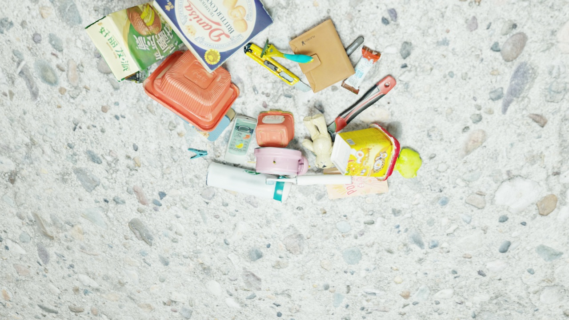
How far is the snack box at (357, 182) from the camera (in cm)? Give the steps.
Edges: (326, 188), (387, 181)
Actual size across the line of sight: about 15.8 cm
Apparent size = sqrt((387 - 326)^2 + (188 - 181)^2) = 61 px
Focal length: about 410 px
Distance = focal length * actual size / apparent size = 410 * 15.8 / 61 = 106.2 cm
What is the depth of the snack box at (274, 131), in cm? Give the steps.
Edges: (255, 129), (294, 129)
Actual size across the line of sight: about 9.6 cm
Apparent size = 294 - 255 = 39 px
Distance = focal length * actual size / apparent size = 410 * 9.6 / 39 = 100.9 cm
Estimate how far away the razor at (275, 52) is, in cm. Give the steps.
Edges: (265, 42), (312, 61)
Actual size across the line of sight: about 11.1 cm
Apparent size = sqrt((312 - 265)^2 + (61 - 42)^2) = 51 px
Distance = focal length * actual size / apparent size = 410 * 11.1 / 51 = 89.2 cm
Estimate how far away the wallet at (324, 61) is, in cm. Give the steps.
Edges: (309, 29), (334, 83)
Actual size across the line of sight: about 13.4 cm
Apparent size = sqrt((334 - 309)^2 + (83 - 29)^2) = 60 px
Distance = focal length * actual size / apparent size = 410 * 13.4 / 60 = 91.6 cm
